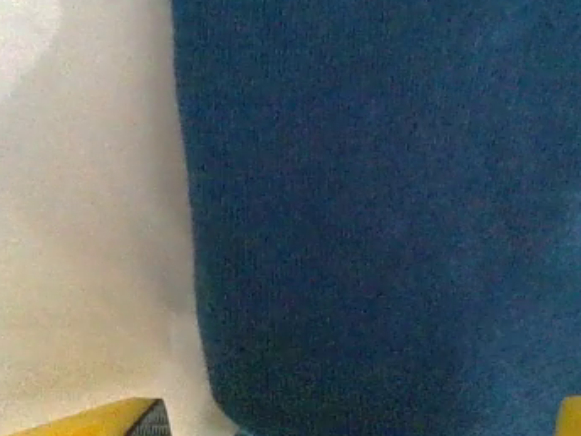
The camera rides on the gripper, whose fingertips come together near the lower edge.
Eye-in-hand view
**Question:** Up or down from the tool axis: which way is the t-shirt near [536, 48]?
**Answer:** up

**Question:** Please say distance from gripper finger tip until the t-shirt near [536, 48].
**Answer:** about 6.2 cm

